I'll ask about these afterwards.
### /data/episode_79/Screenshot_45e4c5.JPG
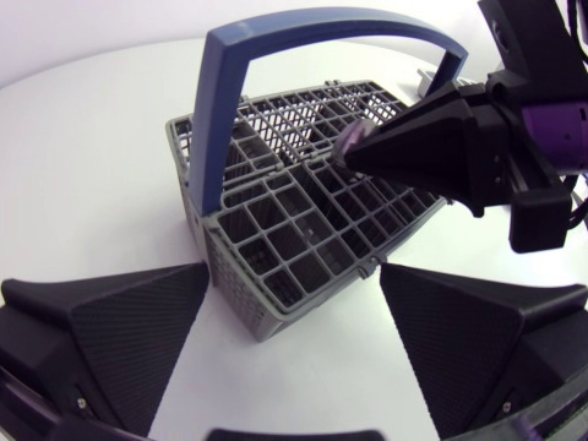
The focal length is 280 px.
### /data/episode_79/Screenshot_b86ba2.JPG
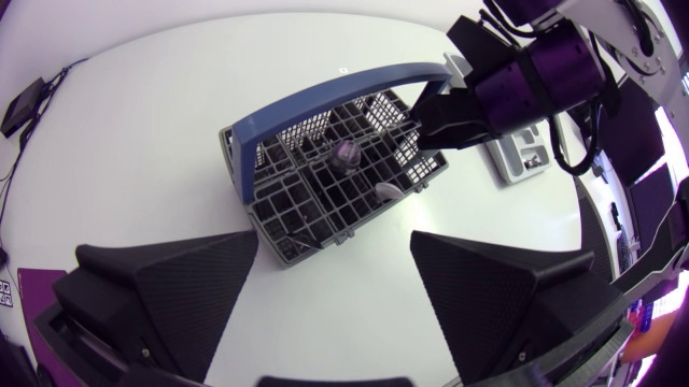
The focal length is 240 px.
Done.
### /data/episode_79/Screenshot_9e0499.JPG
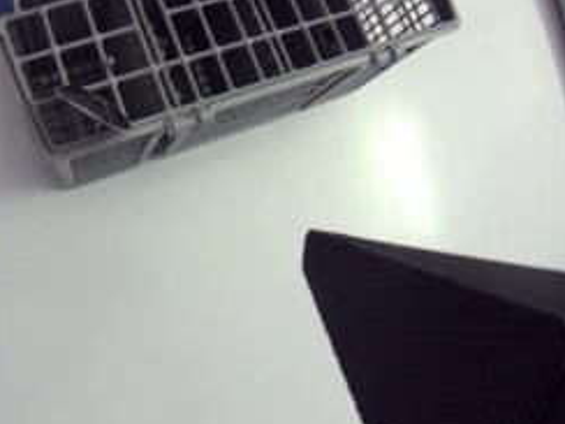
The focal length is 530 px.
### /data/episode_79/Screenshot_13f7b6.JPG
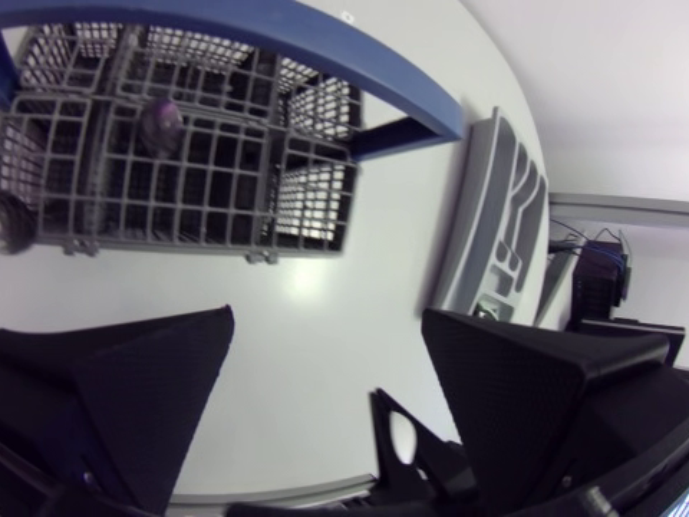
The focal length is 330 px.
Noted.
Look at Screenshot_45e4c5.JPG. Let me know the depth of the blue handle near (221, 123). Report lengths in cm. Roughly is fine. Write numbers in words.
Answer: nine centimetres
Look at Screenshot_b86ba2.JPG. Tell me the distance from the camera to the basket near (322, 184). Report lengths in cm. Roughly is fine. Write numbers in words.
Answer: twenty-four centimetres
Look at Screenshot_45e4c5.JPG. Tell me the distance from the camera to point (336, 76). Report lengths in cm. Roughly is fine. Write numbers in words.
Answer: forty-nine centimetres
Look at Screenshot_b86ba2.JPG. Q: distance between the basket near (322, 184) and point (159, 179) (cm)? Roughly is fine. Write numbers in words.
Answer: twenty-six centimetres
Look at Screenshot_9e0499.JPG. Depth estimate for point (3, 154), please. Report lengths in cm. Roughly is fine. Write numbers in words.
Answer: twenty-eight centimetres
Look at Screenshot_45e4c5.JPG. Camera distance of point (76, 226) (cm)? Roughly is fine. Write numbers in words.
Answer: twenty-three centimetres
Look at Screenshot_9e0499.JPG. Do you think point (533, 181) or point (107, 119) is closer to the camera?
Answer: point (107, 119)
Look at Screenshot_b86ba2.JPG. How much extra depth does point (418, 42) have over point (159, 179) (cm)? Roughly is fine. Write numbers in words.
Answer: thirty-one centimetres
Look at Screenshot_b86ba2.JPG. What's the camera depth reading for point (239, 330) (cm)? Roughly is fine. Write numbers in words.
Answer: twenty-four centimetres
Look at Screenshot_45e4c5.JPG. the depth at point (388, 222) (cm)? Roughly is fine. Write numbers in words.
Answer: sixteen centimetres
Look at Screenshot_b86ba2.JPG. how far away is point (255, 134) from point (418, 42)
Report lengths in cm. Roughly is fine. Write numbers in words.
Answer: sixty-eight centimetres
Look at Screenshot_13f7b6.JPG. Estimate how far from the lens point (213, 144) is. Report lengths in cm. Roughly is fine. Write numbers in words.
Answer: fifteen centimetres
